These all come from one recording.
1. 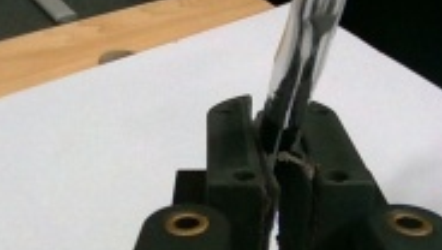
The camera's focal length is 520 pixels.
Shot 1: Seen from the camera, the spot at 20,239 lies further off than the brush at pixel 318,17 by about twenty-three centimetres.
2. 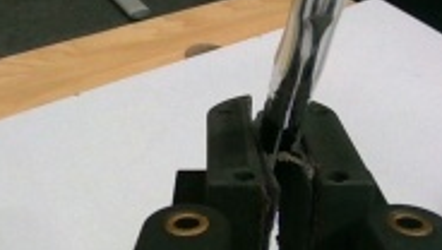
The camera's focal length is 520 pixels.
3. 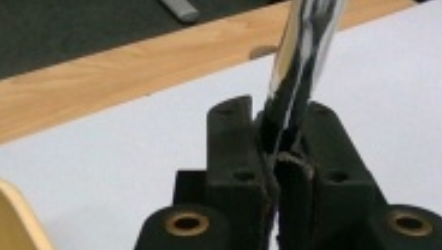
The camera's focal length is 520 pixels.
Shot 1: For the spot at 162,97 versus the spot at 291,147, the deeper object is the spot at 162,97.
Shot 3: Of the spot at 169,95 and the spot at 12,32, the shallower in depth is the spot at 169,95.
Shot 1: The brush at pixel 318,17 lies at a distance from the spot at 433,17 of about one hundred fifteen centimetres.
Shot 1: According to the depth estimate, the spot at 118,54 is fifty-one centimetres from the camera.
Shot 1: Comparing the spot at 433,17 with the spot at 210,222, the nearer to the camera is the spot at 210,222.
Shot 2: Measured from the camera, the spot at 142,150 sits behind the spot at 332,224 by thirty centimetres.
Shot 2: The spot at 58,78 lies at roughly forty-six centimetres from the camera.
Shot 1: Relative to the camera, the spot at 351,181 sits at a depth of eight centimetres.
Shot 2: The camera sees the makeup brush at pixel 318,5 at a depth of eight centimetres.
